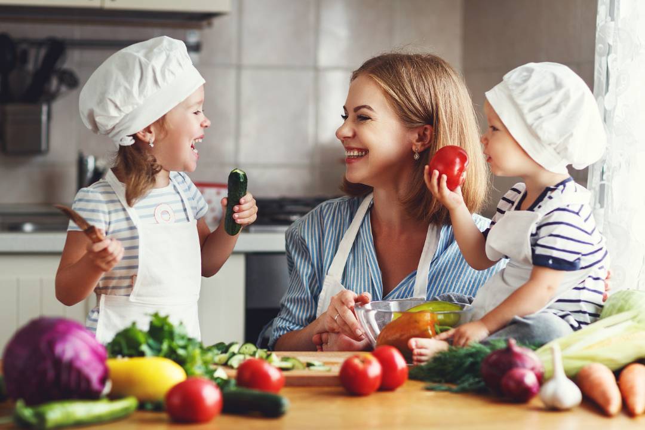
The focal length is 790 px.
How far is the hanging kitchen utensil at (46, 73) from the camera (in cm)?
306.4
